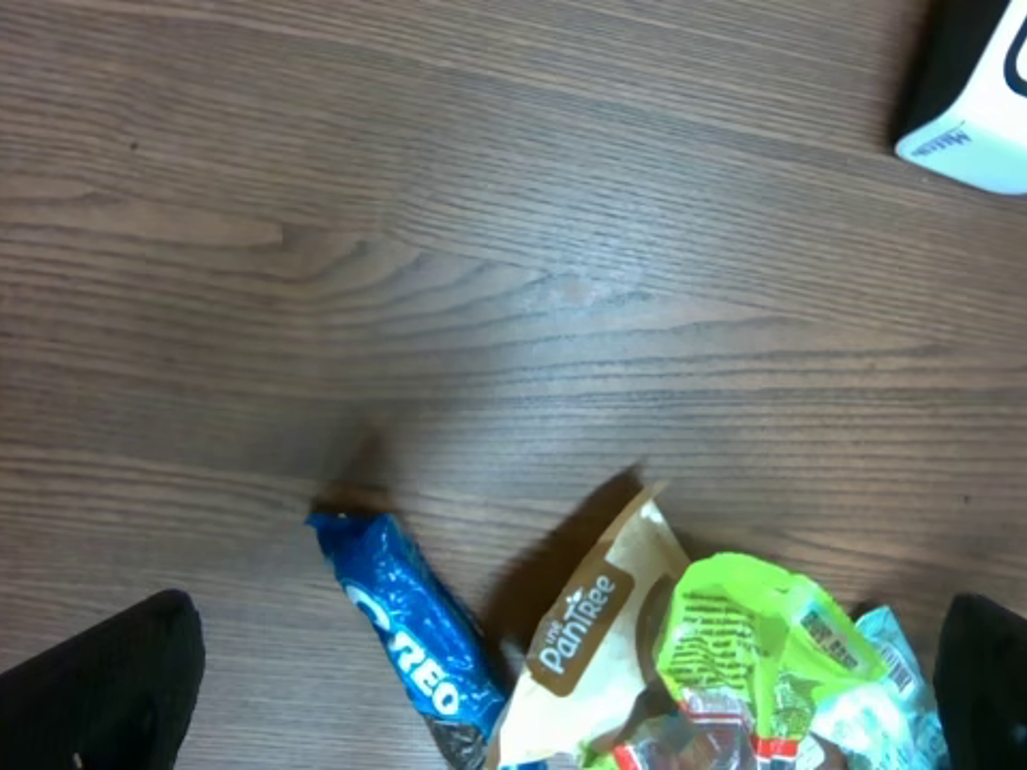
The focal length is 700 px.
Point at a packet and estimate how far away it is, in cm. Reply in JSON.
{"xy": [420, 621], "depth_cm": 32.7}
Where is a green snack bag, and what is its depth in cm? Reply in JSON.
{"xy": [762, 651], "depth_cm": 30.9}
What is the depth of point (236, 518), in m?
0.349
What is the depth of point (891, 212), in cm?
38.8
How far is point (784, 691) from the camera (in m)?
0.349
